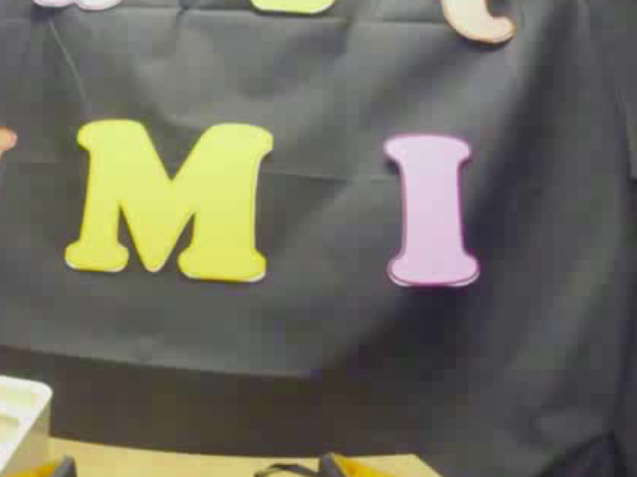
(1) From the camera's point of view, is pixel (496, 29) more than 2 m away?
Solution: No
(2) Give me the depth of pixel (526, 327). Roughly is fine.
Solution: About 0.86 m
(3) Checking: how far is pixel (376, 300) from my camera right now? Roughly is fine.
Solution: About 0.83 m
(4) Based on this photo, what's the distance between pixel (579, 453) and pixel (496, 29)? Roughly is fine.
Solution: About 0.98 m
